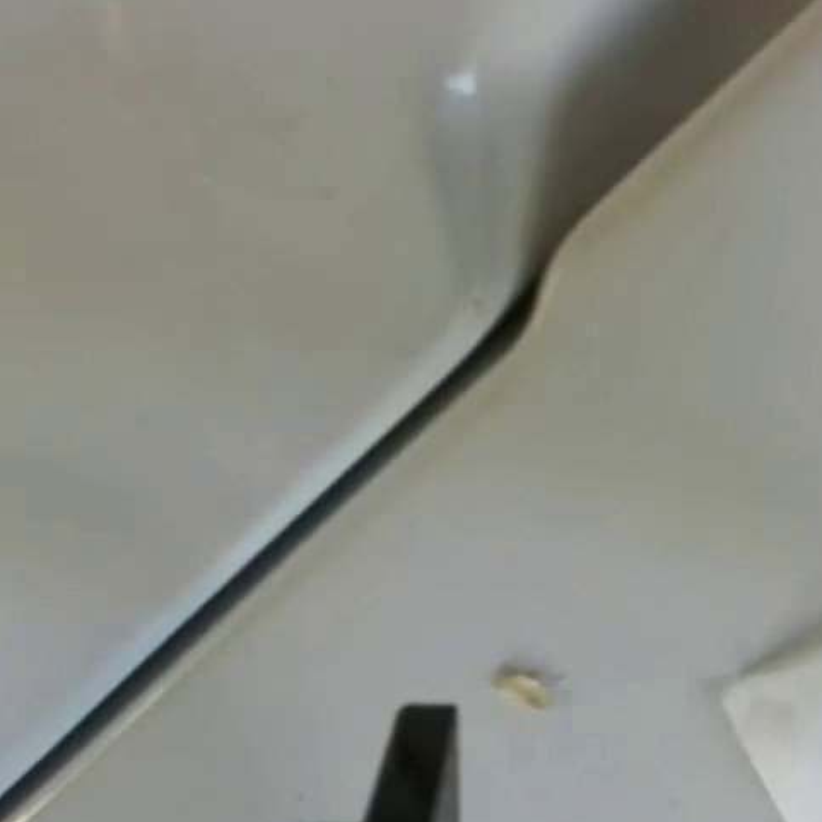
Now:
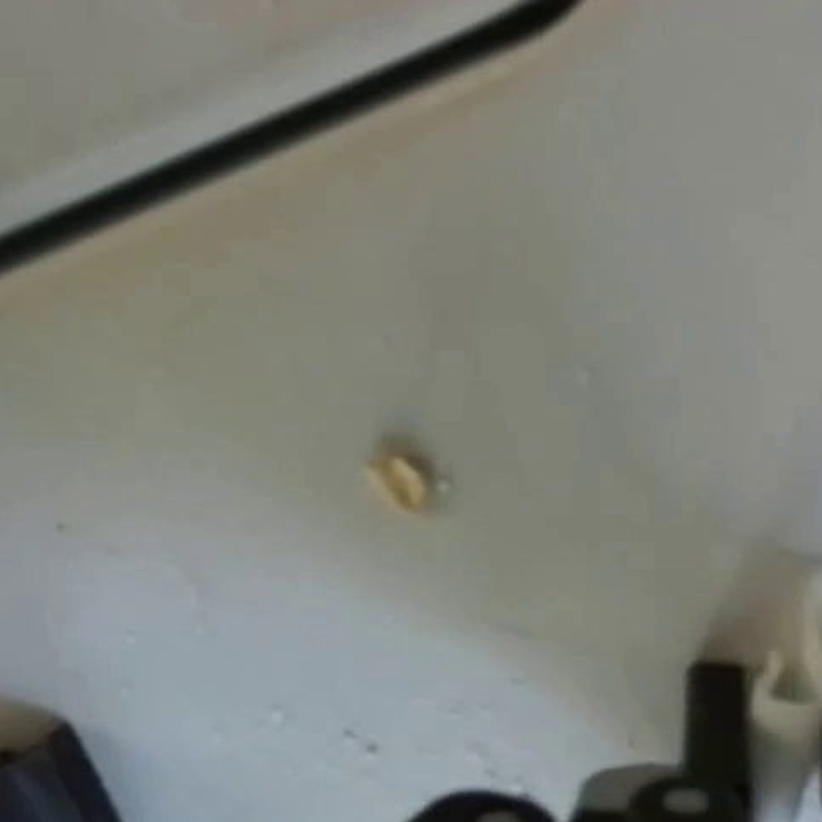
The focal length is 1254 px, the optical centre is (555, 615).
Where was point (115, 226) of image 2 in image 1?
[261, 589]
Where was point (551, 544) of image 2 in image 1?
[659, 697]
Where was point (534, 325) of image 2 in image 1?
[583, 549]
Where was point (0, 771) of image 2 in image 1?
out of view
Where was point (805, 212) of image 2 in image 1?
[764, 395]
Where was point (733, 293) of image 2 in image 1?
[730, 472]
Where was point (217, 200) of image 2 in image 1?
[323, 547]
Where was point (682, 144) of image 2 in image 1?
[645, 385]
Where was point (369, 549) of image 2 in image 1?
[522, 744]
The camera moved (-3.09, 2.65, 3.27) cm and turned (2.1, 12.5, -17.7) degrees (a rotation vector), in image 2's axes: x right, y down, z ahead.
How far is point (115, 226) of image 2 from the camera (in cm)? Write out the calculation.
Match in image 1: (261, 589)
Lens distortion: small
With the camera's turn undone = (261, 589) rotated by (-2.1, -12.5, 17.7) degrees = (-26, 495)
Shift in y = 495 - 226 = 269 px
Pixels from centre = 495 - 615 = -120 px
Depth = (focal length * move down - pixels from centre * move ahead) / shift = (1254 * 2.65 - (-120) * 3.27) / 269 = (3323.1 - (-392.4)) / 269 = 3715.5 / 269 = 13.8 cm
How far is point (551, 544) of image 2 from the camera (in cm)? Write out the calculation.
Match in image 1: (659, 697)
Lens distortion: small
With the camera's turn undone = (659, 697) rotated by (-2.1, -12.5, 17.7) degrees = (351, 729)
Shift in x = 351 - 551 = -200 px
Pixels from centre = 351 - 555 = -204 px
Depth = (focal length * move right - pixels from centre * move ahead) / shift = (1254 * (-3.09) - (-204) * 3.27) / (-200) = (-3874.86 - (-667.08)) / (-200) = -3207.78 / (-200) = 16.0 cm
